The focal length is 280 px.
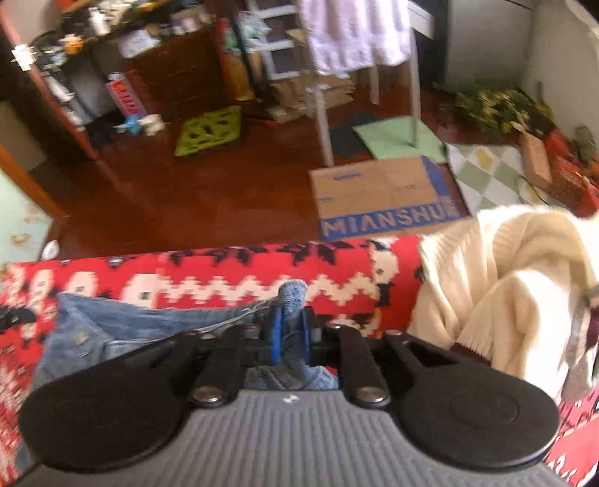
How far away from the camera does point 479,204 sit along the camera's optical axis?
0.792m

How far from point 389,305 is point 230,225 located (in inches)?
31.65

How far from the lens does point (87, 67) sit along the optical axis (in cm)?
129.7

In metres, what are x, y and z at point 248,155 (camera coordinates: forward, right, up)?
(1.127, -0.183, 0.387)

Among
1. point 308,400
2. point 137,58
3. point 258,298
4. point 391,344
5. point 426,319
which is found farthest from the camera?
point 137,58

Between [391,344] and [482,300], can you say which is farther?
[482,300]

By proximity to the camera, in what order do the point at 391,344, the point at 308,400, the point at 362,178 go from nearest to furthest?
the point at 308,400
the point at 391,344
the point at 362,178

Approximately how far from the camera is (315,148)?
106.8cm

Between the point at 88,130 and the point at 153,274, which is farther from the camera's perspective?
the point at 88,130

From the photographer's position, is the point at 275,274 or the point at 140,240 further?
the point at 140,240

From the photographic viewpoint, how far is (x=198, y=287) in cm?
27.2

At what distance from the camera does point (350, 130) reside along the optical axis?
1.088 m

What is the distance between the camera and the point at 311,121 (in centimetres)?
116.9

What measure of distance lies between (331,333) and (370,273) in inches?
6.26

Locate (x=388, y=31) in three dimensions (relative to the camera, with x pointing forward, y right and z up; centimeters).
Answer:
(54.7, 25.9, 57.8)

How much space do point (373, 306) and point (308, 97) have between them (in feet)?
4.117

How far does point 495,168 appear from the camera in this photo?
84.0cm

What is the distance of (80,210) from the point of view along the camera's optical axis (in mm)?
1270

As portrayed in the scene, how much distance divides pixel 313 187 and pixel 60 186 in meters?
1.917

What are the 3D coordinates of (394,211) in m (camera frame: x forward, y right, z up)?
(0.848, 0.332, 0.113)

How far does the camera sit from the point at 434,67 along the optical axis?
1.058m

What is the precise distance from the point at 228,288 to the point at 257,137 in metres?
1.060

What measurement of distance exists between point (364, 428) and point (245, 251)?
0.820 ft
